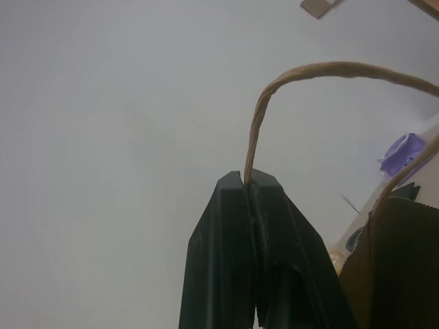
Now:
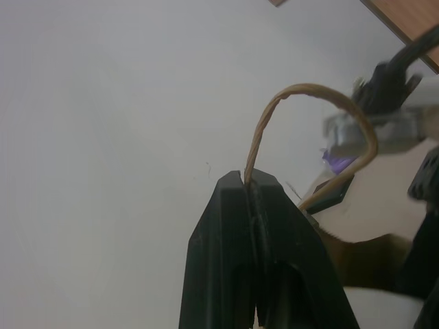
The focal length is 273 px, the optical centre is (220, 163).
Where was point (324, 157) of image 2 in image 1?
[382, 169]
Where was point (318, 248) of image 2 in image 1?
on the gripper
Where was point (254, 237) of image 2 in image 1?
on the gripper
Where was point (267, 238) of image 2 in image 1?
on the gripper
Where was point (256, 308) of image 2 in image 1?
on the gripper
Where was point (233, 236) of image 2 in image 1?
on the gripper
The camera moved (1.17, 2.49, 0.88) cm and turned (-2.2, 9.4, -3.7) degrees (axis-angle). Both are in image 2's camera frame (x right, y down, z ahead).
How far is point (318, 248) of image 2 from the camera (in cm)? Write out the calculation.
In image 1: it moves with the camera, so can't triangulate
Estimated depth ≈ 6.3 cm
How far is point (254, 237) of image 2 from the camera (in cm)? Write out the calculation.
In image 1: it moves with the camera, so can't triangulate
Estimated depth ≈ 6.5 cm
